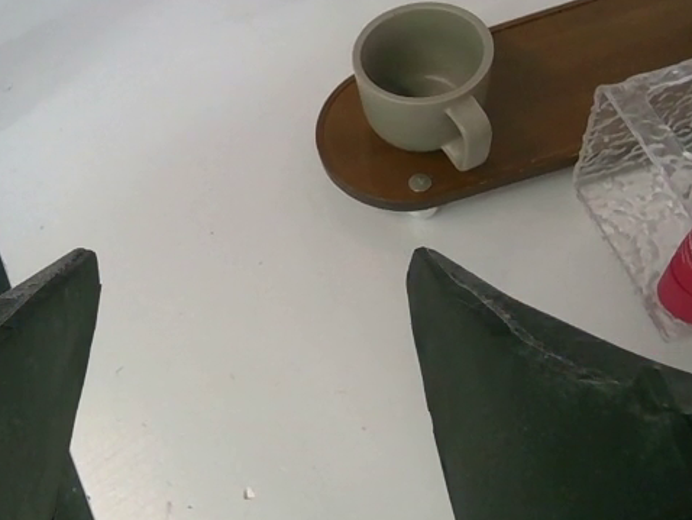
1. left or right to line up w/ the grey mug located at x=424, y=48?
Right for the grey mug located at x=424, y=48.
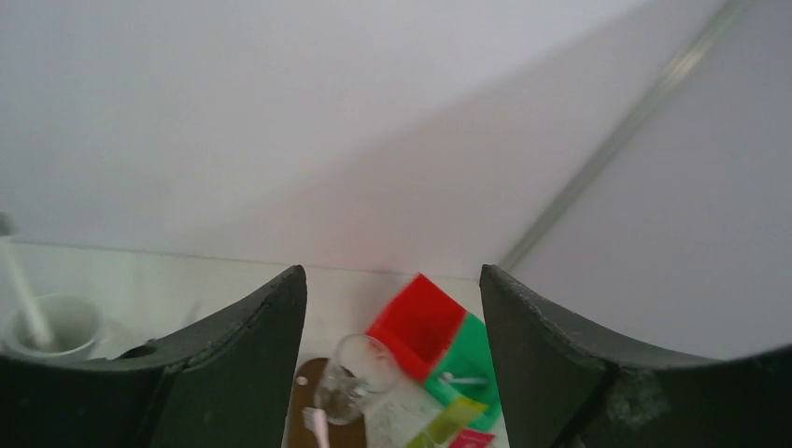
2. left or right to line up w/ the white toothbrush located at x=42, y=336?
Left for the white toothbrush located at x=42, y=336.
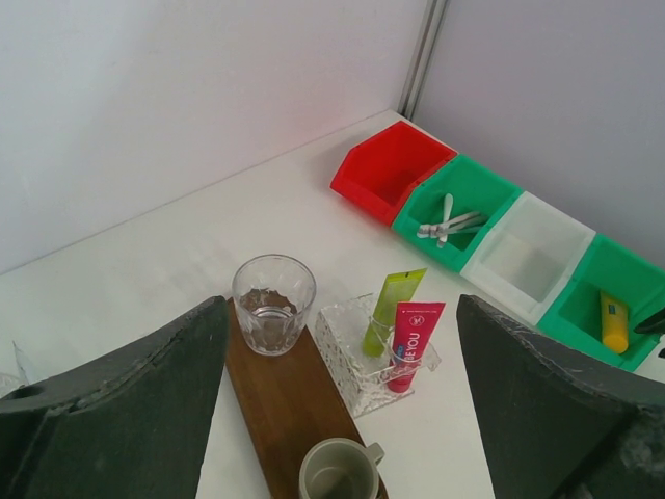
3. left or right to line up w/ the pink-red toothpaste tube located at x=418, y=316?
Right for the pink-red toothpaste tube located at x=418, y=316.
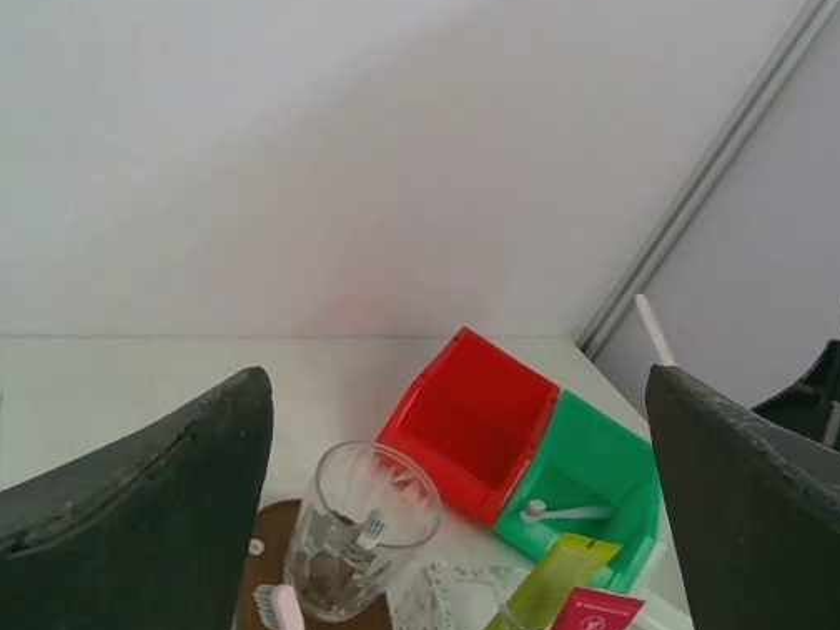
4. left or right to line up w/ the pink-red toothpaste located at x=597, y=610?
Right for the pink-red toothpaste located at x=597, y=610.
